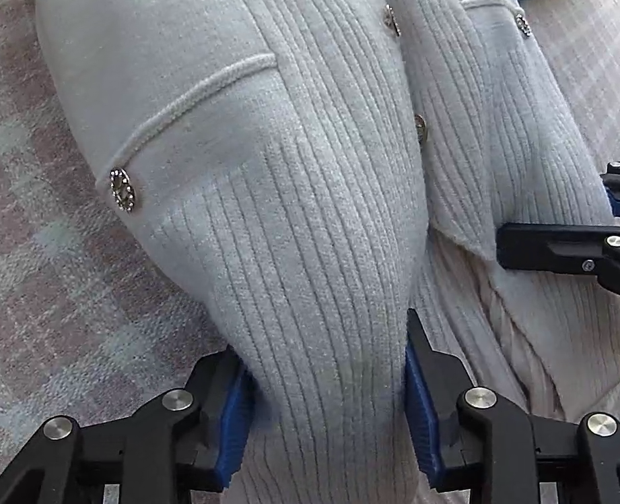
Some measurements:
At which pixel can you see the cardigan, and how far away, in inches?
Answer:
[270, 78], 3.5 inches
